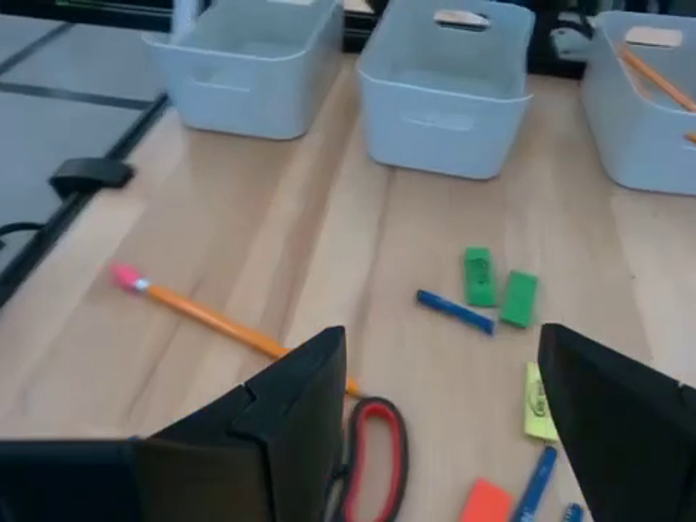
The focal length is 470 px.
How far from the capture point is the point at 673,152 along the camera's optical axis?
345 mm

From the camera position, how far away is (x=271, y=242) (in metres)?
0.356

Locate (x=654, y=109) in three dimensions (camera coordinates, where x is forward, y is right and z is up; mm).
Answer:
(330, 231, 115)

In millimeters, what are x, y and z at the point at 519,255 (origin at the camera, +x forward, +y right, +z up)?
(342, 130, 4)

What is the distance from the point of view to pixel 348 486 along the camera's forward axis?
0.235 meters

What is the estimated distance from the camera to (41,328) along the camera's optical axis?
311mm

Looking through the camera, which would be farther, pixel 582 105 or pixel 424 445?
pixel 582 105

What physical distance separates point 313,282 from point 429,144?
0.494ft

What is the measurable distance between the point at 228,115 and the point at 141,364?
233 mm

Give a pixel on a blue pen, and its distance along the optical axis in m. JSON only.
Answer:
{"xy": [456, 311], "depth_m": 0.304}

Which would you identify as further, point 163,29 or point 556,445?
point 163,29

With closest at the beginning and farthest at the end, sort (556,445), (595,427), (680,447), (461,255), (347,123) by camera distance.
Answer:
(680,447) → (595,427) → (556,445) → (461,255) → (347,123)

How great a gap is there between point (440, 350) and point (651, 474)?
0.760 feet

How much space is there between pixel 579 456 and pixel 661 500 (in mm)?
23

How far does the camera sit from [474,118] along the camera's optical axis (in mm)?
349

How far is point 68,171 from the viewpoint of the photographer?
40.0 centimetres

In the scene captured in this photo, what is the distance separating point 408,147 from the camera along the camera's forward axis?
0.388 m

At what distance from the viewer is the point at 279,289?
1.071 ft

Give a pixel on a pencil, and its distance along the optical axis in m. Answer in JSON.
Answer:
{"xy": [199, 313], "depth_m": 0.307}
